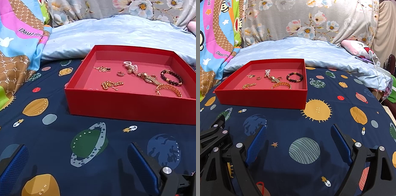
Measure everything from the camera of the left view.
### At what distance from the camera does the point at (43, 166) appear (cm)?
13.2 cm.

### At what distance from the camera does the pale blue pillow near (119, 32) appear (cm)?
57.4 cm.

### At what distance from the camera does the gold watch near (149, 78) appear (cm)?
27.5 cm.

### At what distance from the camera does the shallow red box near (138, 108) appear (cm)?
17.0 cm.

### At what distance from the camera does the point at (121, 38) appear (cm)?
46.8 cm.

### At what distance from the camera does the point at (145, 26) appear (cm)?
80.5 cm.

